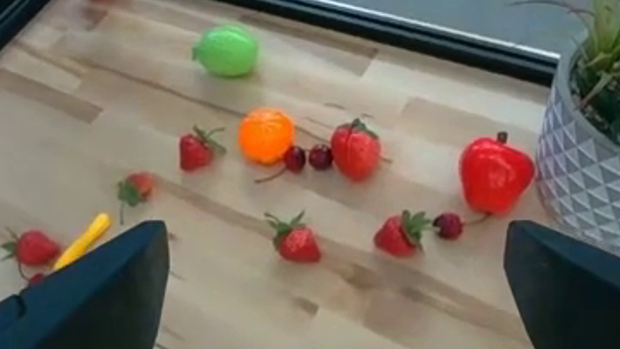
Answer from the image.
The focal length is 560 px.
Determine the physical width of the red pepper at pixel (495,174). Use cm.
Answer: 5.7 cm
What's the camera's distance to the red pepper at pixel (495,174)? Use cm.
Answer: 43.1 cm
